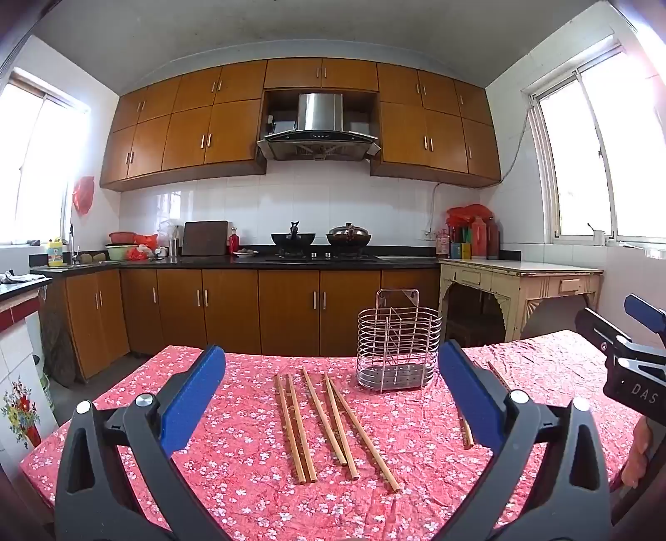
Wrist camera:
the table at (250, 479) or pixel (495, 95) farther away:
pixel (495, 95)
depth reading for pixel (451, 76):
5.3 feet
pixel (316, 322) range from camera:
5.1 feet
